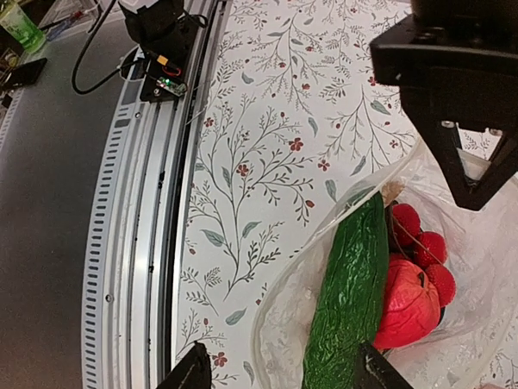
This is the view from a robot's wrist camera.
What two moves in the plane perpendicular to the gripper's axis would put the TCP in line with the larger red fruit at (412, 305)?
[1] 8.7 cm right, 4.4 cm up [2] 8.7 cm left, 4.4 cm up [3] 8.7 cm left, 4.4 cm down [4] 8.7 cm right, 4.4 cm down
4
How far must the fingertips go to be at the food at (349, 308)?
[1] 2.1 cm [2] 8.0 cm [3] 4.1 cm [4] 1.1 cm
2
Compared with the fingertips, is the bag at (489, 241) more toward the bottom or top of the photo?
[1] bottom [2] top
2
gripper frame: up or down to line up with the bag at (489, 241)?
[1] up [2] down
2
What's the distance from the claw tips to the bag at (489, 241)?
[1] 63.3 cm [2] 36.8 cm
2
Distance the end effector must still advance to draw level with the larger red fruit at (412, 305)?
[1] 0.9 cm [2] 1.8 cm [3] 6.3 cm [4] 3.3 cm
3
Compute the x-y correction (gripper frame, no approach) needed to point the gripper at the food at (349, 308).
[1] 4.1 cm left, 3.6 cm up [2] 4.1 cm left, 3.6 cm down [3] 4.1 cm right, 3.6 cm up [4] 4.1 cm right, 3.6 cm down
4
